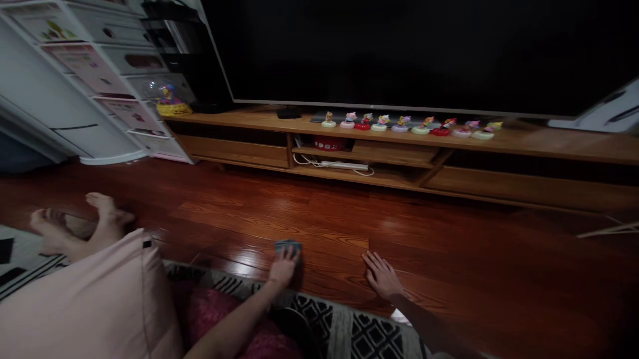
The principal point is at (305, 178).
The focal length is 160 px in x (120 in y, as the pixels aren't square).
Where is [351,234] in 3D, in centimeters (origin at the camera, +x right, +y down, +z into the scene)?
(19.7, 31.7, 66.7)

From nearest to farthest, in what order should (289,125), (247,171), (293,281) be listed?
(293,281) → (289,125) → (247,171)

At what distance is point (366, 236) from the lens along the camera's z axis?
66.3cm

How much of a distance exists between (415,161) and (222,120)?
0.825 metres

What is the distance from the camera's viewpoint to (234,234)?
663mm

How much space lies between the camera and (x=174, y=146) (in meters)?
0.977

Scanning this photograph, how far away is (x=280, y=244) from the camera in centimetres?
61.1

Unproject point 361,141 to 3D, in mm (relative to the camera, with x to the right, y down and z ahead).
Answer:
(224, -196, 629)

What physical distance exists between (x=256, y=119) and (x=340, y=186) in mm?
620

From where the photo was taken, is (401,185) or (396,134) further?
(401,185)

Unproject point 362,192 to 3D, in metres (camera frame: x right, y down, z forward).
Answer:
(0.323, 0.107, 0.884)

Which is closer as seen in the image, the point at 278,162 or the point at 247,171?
the point at 278,162

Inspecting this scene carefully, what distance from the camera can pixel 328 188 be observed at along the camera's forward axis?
90.2 centimetres

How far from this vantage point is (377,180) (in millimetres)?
711

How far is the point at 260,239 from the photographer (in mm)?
643

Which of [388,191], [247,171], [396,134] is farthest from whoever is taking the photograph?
[247,171]

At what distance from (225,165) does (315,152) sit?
683 mm

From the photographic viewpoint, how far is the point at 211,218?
0.726 metres

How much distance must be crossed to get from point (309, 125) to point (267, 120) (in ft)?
0.627

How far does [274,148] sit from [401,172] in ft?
2.012

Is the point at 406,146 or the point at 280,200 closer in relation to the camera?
the point at 406,146

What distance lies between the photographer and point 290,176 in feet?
3.197

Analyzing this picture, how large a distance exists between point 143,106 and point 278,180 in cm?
81.3
